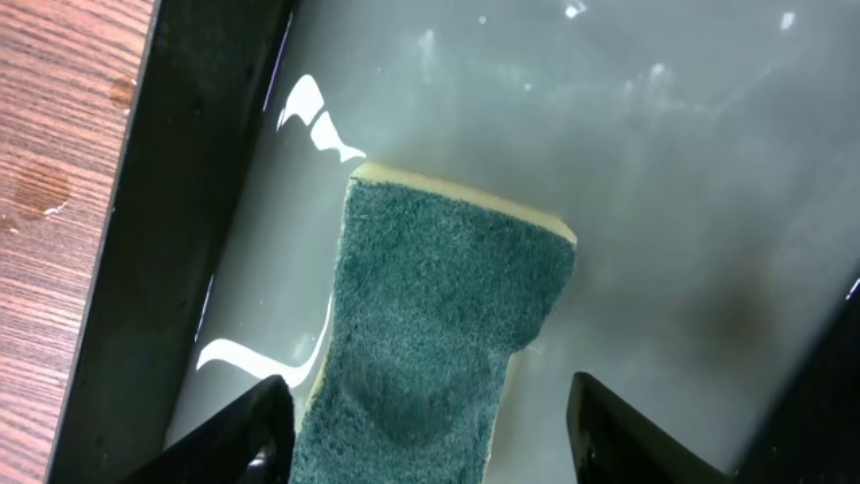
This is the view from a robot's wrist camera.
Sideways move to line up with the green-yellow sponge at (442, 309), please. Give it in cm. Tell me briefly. Estimate: 0.4cm to the right.
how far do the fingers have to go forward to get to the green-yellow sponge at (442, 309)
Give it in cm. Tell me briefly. 1.2cm ahead.
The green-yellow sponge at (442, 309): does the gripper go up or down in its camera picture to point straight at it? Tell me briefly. Shift up, then it points at the green-yellow sponge at (442, 309).
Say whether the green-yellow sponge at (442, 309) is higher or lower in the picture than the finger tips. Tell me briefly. In the picture, the green-yellow sponge at (442, 309) appears higher than the finger tips.
